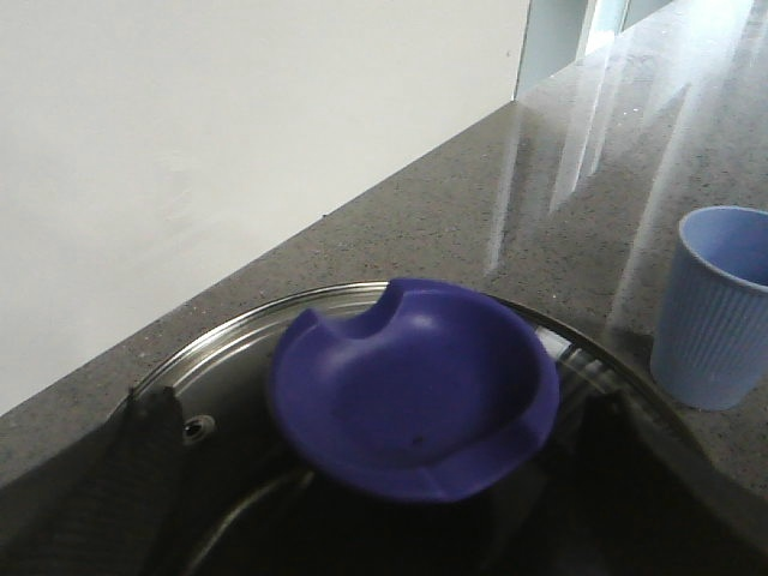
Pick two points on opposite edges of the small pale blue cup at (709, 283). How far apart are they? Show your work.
True size ≈ 12.4 cm
Edge pixels: (709, 208), (709, 409)
Apparent size = 409 - 208 = 201 px
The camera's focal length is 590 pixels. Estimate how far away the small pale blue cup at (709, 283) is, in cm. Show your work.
Distance = focal length * true size / apparent size = 590 * 12.4 / 201 = 36.4 cm
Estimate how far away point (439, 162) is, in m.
0.621
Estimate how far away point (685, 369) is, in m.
0.358
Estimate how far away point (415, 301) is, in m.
0.148
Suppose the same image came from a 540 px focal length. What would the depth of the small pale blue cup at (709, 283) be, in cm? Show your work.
Distance = focal length * true size / apparent size = 540 * 12.4 / 201 = 33.3 cm
